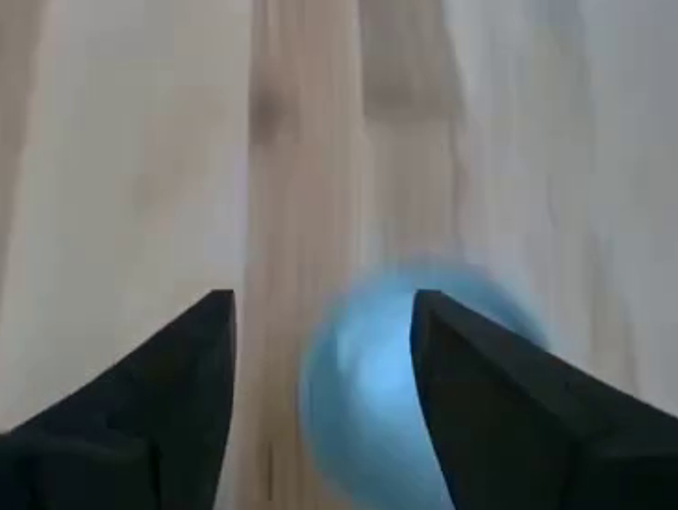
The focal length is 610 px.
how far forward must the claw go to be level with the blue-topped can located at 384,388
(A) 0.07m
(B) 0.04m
A
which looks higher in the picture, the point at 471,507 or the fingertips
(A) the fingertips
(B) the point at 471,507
A
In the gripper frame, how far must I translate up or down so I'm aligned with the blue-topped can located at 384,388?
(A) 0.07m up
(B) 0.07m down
B
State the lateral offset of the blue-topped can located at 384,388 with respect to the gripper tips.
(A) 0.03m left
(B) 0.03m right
B
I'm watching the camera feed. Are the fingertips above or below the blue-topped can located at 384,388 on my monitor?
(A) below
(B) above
B
